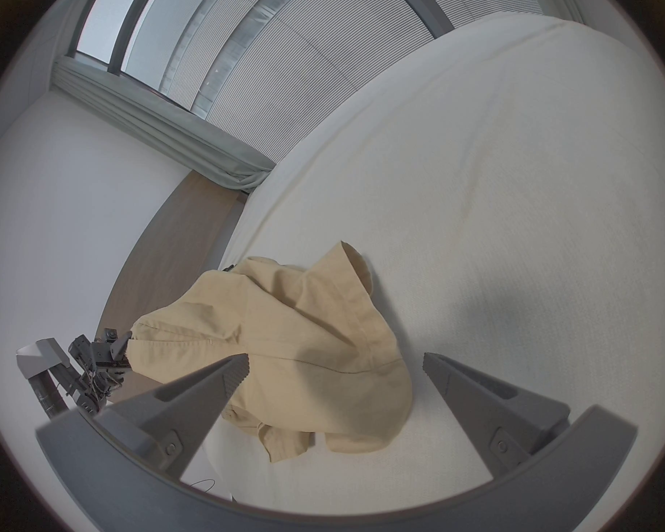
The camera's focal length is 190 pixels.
Estimate the distance from the camera to the point at (421, 173).
201 mm

I want to know how far the point at (447, 152) is from the camera.
182 mm

Is the point at (331, 168) at a shallower depth than the point at (413, 298)?
No

Kindly provide the distance between the point at (421, 173) and the point at (447, 152).
43 mm

